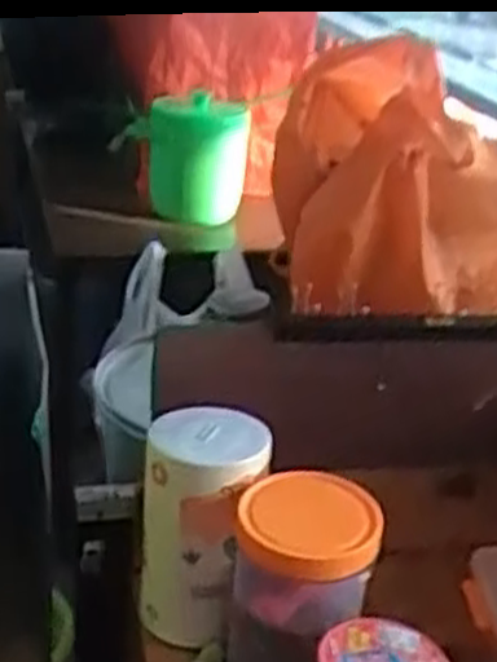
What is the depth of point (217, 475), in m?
0.933
